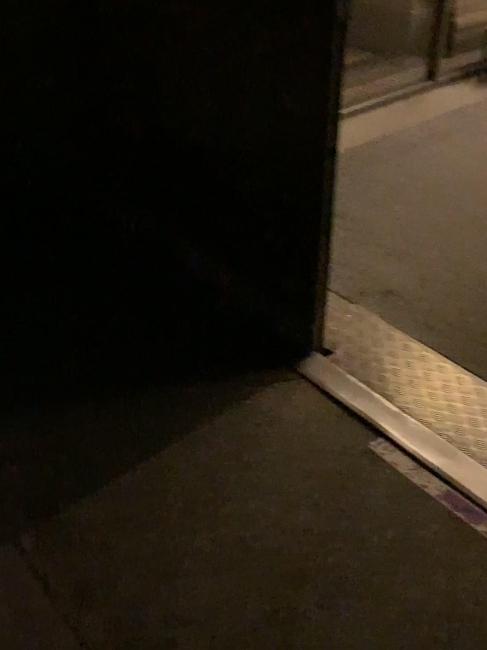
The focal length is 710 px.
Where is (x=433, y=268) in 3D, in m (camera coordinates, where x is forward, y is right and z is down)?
(2.44, 0.65, -0.19)

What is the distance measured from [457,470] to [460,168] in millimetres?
1810

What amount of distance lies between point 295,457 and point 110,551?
0.47 metres

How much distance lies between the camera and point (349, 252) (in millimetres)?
2530

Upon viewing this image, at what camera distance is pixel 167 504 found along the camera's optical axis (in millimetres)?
1584

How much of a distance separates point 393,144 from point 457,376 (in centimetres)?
163

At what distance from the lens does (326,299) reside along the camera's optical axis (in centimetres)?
225

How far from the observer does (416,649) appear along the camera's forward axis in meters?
1.31

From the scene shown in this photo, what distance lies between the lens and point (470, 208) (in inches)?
109

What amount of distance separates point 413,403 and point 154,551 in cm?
77

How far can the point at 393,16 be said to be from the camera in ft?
14.5

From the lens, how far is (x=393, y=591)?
55.4 inches

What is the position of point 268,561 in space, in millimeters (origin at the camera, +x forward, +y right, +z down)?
(1468, 51, 480)

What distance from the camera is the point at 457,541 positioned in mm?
1497

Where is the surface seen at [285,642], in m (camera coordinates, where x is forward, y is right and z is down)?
(1.33, 0.08, 0.58)

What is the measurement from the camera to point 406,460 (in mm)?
1672
